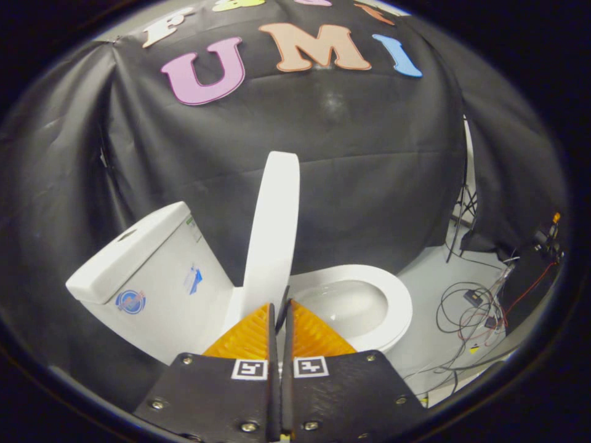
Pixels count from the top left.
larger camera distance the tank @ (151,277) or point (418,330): point (418,330)
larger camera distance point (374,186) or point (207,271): point (374,186)
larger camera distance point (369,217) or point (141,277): point (369,217)
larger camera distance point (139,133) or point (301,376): point (139,133)
